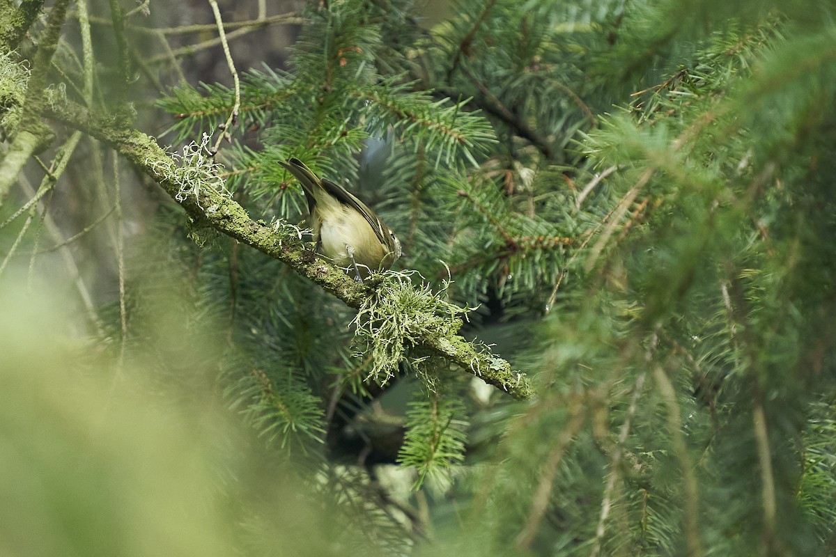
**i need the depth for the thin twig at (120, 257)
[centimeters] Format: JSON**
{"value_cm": 61.5}

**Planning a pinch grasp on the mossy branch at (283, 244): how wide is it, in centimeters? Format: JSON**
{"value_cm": 2.0}

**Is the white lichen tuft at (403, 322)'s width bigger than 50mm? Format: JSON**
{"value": true}

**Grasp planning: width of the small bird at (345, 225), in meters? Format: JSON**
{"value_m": 0.046}

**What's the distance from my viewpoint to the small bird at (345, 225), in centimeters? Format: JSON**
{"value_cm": 69.2}

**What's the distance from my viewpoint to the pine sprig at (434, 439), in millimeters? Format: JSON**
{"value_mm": 622}

